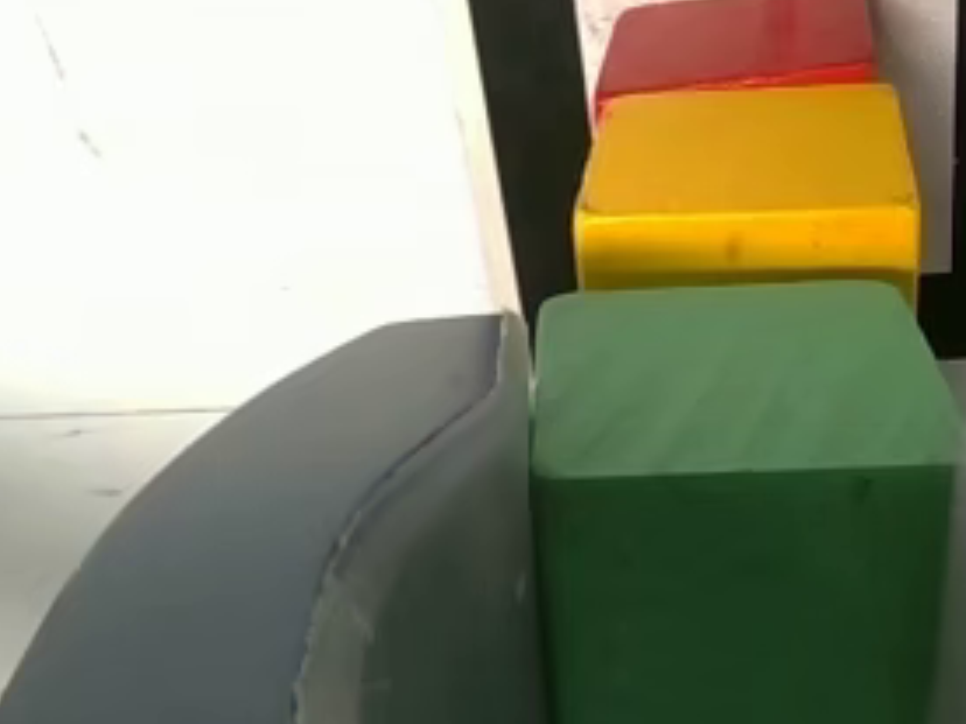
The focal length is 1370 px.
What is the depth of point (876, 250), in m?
0.158
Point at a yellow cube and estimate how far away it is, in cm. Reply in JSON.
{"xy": [757, 183], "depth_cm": 16.5}
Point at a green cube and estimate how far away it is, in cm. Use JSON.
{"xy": [743, 470], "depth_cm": 11.7}
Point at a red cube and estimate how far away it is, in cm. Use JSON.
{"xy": [764, 36], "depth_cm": 20.4}
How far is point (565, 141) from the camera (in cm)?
24.2
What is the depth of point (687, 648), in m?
0.123
